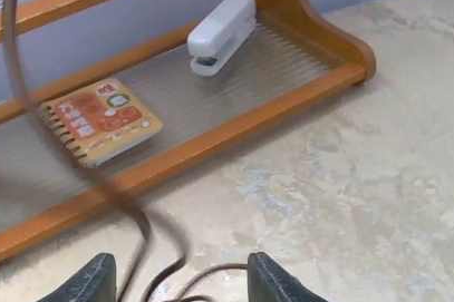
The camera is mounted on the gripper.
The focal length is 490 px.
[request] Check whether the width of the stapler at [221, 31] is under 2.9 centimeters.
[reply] No
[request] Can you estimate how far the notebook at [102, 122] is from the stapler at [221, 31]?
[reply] 144 millimeters
